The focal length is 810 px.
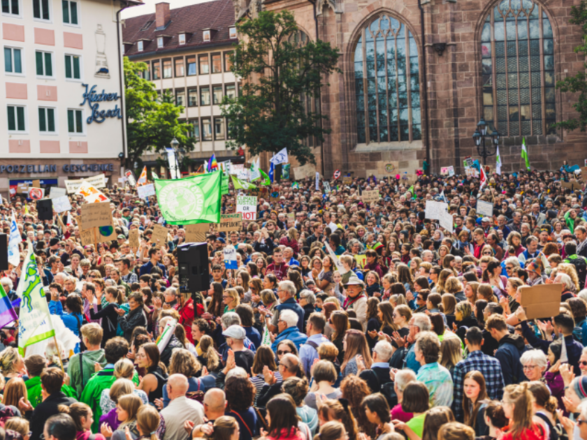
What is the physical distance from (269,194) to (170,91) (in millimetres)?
43643

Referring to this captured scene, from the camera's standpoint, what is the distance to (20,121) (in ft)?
139

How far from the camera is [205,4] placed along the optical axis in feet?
244

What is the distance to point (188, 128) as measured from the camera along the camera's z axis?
62.1m

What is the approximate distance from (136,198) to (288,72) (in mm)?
11092

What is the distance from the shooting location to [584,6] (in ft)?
107

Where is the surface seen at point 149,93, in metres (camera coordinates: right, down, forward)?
(-10.11, -8.86, 57.54)

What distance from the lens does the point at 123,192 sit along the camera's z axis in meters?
33.5

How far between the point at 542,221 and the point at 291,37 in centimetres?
2623

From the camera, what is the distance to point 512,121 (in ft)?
122

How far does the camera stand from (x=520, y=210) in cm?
1788

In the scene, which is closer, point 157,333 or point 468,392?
point 468,392

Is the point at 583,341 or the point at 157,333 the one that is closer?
the point at 583,341

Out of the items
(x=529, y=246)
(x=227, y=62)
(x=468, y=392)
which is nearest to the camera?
(x=468, y=392)

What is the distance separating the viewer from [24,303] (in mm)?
8778

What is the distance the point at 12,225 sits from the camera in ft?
47.2

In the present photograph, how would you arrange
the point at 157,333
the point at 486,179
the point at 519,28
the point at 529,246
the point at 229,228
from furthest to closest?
1. the point at 519,28
2. the point at 486,179
3. the point at 229,228
4. the point at 529,246
5. the point at 157,333

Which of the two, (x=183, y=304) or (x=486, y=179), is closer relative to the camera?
(x=183, y=304)

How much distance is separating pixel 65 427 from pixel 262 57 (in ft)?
115

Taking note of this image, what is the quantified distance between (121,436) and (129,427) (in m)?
0.09

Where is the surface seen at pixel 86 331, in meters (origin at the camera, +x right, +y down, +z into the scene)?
(-2.01, 1.08, 8.00)

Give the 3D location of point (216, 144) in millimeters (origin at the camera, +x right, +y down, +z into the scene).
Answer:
(-6781, -6677, 72504)

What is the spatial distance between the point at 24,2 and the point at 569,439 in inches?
1634
